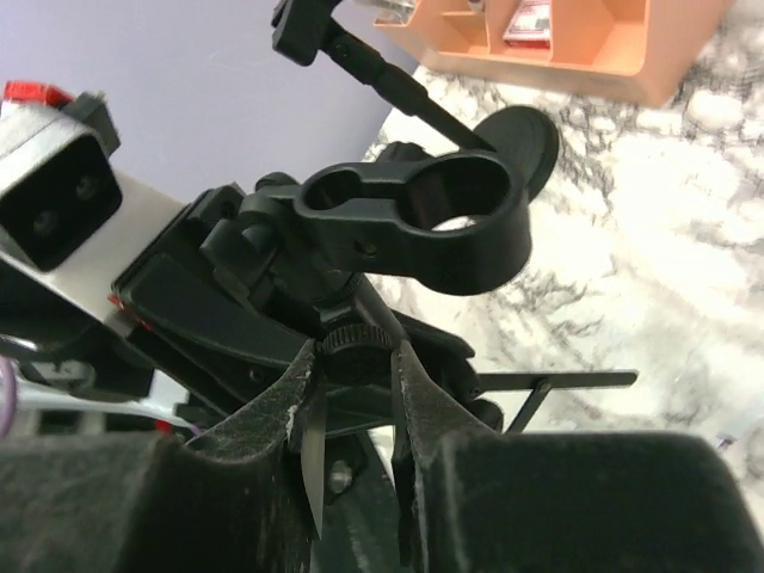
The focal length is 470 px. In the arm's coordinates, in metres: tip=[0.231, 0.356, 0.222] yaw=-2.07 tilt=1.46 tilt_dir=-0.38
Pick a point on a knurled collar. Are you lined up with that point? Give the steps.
Knurled collar: pixel (356, 344)
Where the gripper would land if lowered straight down: (367, 351)
Offset right in the image ≈ 0.011 m (measured parallel to the ground, though from here the point appears left of the landing spot)
Offset up in the image ≈ -0.005 m
Image right, in the arm's axes = (cos(yaw), sin(yaw)) = (cos(-2.07), sin(-2.07)) = (-0.479, -0.878)
Image up, in the arm's axes = (-sin(yaw), cos(yaw)) = (0.878, -0.479)
Move = offset right · image right + offset up · image up = 0.011 · (-0.479, -0.878) + (-0.005) · (0.878, -0.479) = (-0.010, -0.007) m
New position = tip + move = (0.231, 0.356) + (-0.010, -0.007) = (0.221, 0.349) m
Length of the move = √((-0.010)² + (-0.007)²) = 0.012 m
Lined up (within 0.02 m)? 0.012 < 0.02, so yes
